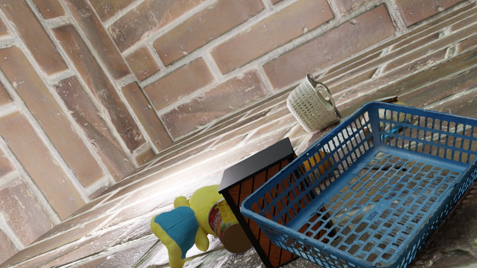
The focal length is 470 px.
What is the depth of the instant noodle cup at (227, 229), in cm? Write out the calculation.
Edge pixels: (213, 205), (242, 252)
True size parallel to the image plane ≈ 11.8 cm
Apparent size = √((242 − 213)² + (252 − 205)²) = 55 px
Distance = focal length × true size / apparent size = 470 × 11.8 / 55 = 100.8 cm
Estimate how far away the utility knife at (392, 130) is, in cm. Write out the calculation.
Edge pixels: (379, 122), (409, 122)
True size parallel to the image plane ≈ 7.5 cm
Apparent size = 409 − 379 = 30 px
Distance = focal length × true size / apparent size = 470 × 7.5 / 30 = 117.5 cm
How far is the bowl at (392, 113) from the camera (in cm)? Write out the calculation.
Edge pixels: (364, 115), (416, 121)
True size parallel to the image plane ≈ 13.8 cm
Apparent size = √((416 − 364)² + (121 − 115)²) = 52 px
Distance = focal length × true size / apparent size = 470 × 13.8 / 52 = 124.7 cm
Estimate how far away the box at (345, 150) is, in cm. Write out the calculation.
Edge pixels: (330, 162), (367, 127)
True size parallel to the image plane ≈ 12.6 cm
Apparent size = √((367 − 330)² + (162 − 127)²) = 51 px
Distance = focal length × true size / apparent size = 470 × 12.6 / 51 = 116.1 cm
